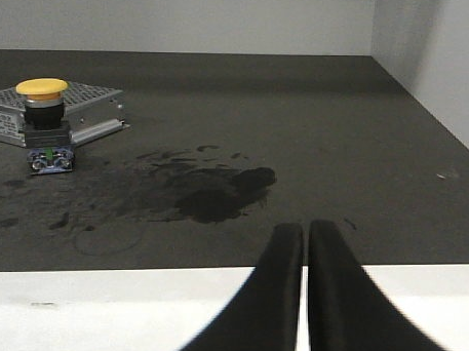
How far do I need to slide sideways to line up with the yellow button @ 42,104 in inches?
8.3 inches left, roughly.
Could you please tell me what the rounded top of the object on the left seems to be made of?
Probably plastic.
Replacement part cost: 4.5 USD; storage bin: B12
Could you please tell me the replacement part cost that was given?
The replacement part cost is 4.5 USD.
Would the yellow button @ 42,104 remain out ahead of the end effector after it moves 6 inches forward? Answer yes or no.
Yes.
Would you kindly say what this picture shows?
It shows a small dark object with a yellow-orange cap and some grey parts on the left of a mostly empty dark surface with pale edges.
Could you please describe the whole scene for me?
A dark, flat surface with pale edges fills most of the view, and it has some darker patches near the middle. On the left stands a small dark object with a round yellow-orange top, next to a grey piece with a textured surface and a light, rod-like part. A blurry dark shape, probably part of the gripper, comes in from the bottom edge.
